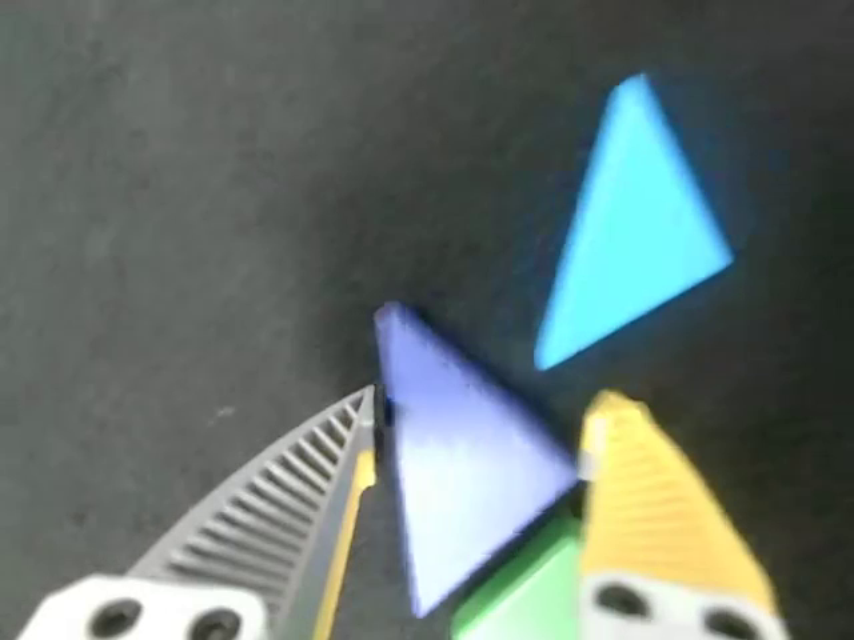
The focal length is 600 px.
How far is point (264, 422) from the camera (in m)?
0.13
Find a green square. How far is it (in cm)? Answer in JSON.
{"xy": [526, 603], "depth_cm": 13.0}
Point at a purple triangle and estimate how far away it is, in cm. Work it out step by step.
Position in the image: (482, 467)
Opposite edges: (394, 461), (551, 440)
Apparent size = √((551 - 394)² + (461 - 440)²) = 158 px
Actual size ≈ 3.4 cm
Depth = focal length · actual size / apparent size = 600 · 3.4 / 158 = 12.9 cm
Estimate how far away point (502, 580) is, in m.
0.14
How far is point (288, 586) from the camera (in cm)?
8.0
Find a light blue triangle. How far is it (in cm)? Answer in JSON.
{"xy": [645, 240], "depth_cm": 11.0}
